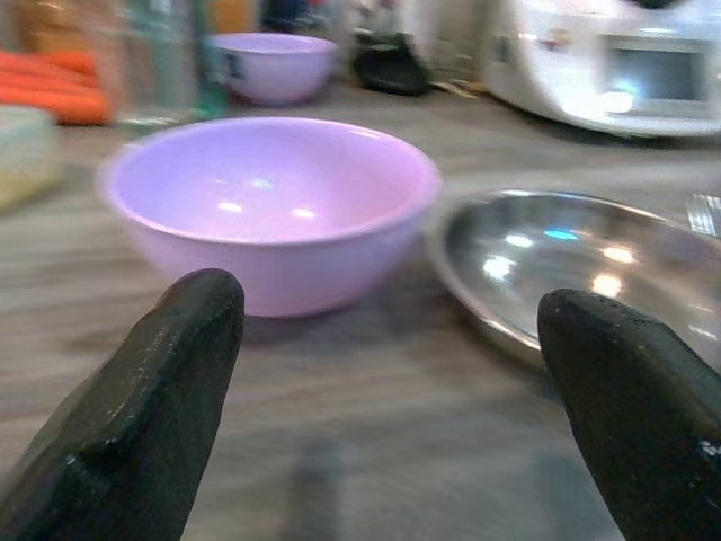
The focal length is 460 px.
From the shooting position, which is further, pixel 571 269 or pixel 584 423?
pixel 571 269

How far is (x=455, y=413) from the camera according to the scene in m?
0.176

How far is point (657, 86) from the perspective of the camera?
0.455m

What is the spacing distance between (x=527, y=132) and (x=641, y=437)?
47.8 cm

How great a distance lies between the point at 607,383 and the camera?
7.7cm

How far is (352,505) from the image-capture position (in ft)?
0.474

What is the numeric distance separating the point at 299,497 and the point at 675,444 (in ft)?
0.377

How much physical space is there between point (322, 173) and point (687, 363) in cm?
21.2

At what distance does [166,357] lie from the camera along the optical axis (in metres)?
0.065

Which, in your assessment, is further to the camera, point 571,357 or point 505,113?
point 505,113

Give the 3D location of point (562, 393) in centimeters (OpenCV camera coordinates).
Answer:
(4.0, 2.5, 9.3)

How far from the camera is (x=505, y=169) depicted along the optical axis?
1.297 ft

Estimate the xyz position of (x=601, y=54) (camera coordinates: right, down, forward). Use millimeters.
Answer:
(237, -216, 456)

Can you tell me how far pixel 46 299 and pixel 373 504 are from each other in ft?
0.597

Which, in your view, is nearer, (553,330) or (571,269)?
(553,330)

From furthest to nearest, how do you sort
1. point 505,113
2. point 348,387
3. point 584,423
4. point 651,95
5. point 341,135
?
point 505,113 → point 651,95 → point 341,135 → point 348,387 → point 584,423

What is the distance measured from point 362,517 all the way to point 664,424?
4.08 inches

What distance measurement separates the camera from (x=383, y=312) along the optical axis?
22.1 centimetres

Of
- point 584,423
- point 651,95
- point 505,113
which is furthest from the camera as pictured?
point 505,113

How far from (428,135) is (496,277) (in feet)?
0.888

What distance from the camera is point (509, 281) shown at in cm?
23.4

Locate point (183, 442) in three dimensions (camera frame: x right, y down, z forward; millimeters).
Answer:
(-27, 26, 69)

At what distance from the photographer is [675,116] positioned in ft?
1.481
